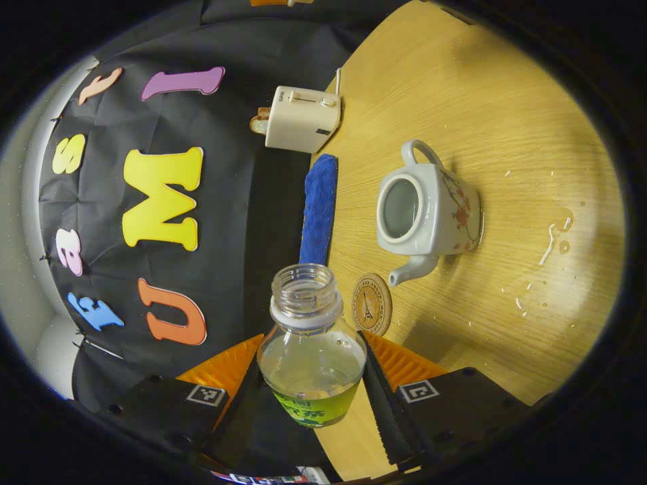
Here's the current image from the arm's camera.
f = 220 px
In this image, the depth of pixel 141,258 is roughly 51.7 cm.
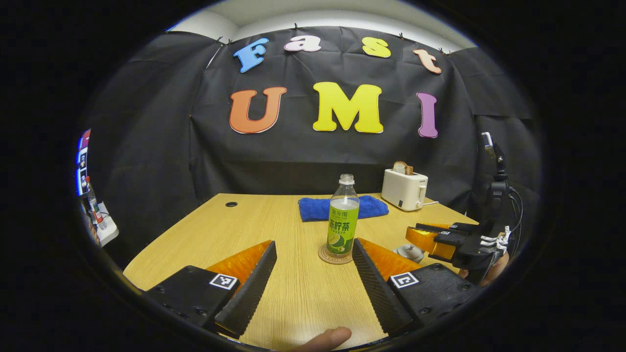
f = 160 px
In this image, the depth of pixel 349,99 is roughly 62.5 cm.
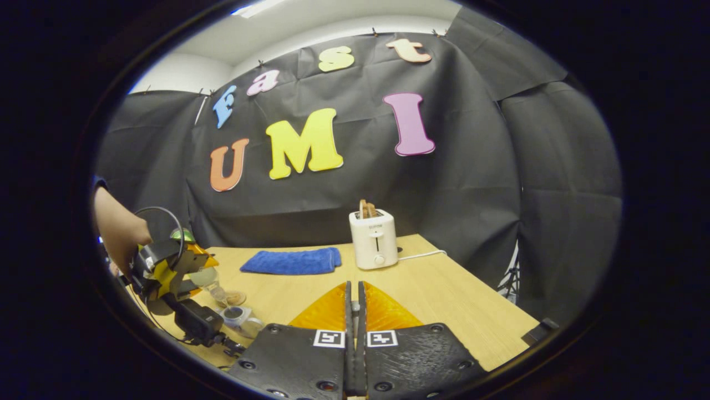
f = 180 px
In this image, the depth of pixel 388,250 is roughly 47.6 cm.
